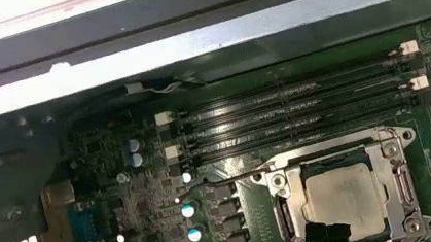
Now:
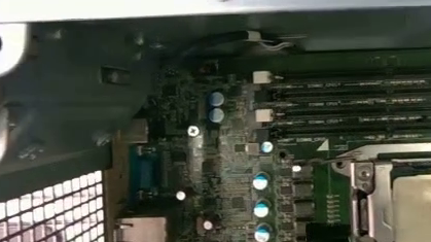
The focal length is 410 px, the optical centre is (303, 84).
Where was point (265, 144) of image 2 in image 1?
[184, 176]
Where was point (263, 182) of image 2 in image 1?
[190, 210]
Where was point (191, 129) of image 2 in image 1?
[120, 176]
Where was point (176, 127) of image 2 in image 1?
[107, 177]
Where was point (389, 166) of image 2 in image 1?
[297, 169]
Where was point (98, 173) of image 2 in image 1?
[32, 238]
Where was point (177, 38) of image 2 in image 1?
[59, 110]
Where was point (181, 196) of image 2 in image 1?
[121, 239]
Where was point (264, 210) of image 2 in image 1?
[197, 234]
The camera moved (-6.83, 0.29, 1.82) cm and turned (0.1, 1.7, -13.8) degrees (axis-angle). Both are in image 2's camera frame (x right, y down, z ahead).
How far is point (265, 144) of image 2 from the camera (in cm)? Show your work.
In image 1: (184, 176)
Lens distortion: small
Corrected for the turn = (184, 176) rotated by (-0.1, -1.7, 13.8) degrees = (152, 145)
Parallax in x = 152 − 265 = -113 px
Pixels from centre = 152 − 303 = -151 px
Depth = (focal length × move right − pixels from centre × move ahead) / parallax = (410 × (-6.83) − (-151) × 1.82) / (-113) = (-2800.3 − (-274.82)) / (-113) = -2525.48 / (-113) = 22.3 cm
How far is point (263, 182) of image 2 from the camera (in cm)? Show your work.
In image 1: (190, 210)
Lens distortion: small
Corrected for the turn = (190, 210) rotated by (-0.1, -1.7, 13.8) degrees = (150, 180)
Parallax in x = 150 − 263 = -113 px
Pixels from centre = 150 − 303 = -153 px
Depth = (focal length × move right − pixels from centre × move ahead) / parallax = (410 × (-6.83) − (-153) × 1.82) / (-113) = (-2800.3 − (-278.46)) / (-113) = -2521.84 / (-113) = 22.3 cm
